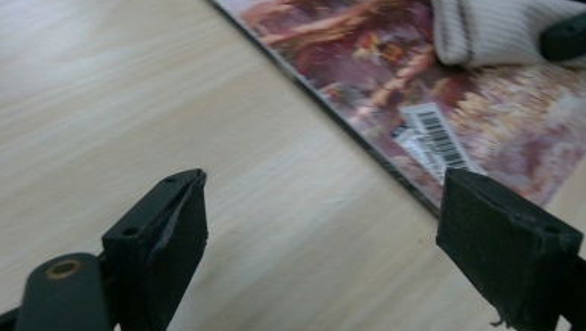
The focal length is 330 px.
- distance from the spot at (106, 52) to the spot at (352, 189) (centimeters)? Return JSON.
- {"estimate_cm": 13}
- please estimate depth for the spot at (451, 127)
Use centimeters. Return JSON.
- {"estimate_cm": 15}
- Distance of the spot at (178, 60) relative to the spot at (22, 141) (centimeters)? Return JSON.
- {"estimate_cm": 7}
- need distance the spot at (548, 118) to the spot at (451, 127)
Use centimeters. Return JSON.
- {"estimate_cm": 5}
